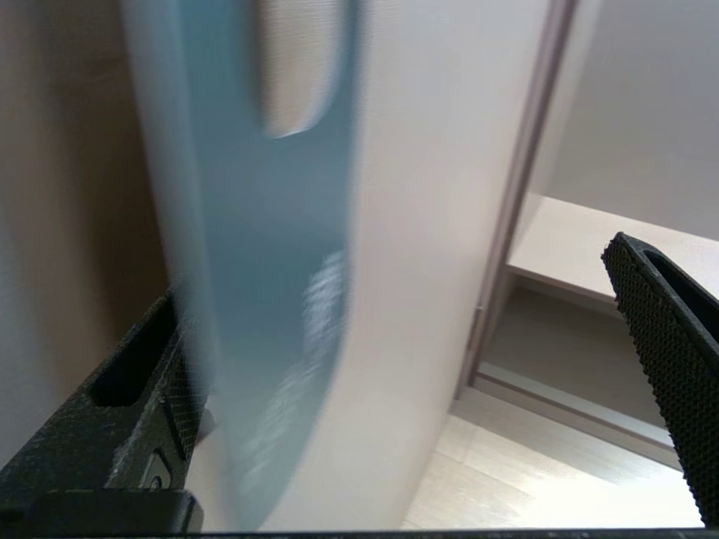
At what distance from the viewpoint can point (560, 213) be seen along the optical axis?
131.0 cm

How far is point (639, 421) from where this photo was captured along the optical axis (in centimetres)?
116.9

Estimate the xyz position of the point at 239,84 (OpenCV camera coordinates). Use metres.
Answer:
(-0.023, -0.035, 0.095)

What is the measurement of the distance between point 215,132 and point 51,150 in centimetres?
4.0

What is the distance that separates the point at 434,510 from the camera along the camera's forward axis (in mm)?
1037

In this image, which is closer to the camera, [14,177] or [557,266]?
[14,177]

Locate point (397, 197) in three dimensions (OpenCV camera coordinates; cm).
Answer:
(3.0, -5.9, 39.9)

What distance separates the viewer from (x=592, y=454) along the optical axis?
116.5 cm

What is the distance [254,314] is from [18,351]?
2.30 inches

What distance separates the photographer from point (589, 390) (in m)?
1.249

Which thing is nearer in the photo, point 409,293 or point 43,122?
point 43,122

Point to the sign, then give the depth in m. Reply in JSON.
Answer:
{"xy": [260, 263], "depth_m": 0.118}

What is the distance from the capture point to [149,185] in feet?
0.412

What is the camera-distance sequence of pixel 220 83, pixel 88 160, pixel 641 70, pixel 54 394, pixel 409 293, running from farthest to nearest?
1. pixel 641 70
2. pixel 409 293
3. pixel 54 394
4. pixel 88 160
5. pixel 220 83

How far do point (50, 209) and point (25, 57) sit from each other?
1.21 inches

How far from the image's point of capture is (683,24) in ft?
3.459

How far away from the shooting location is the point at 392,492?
780 millimetres

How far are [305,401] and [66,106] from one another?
112 millimetres
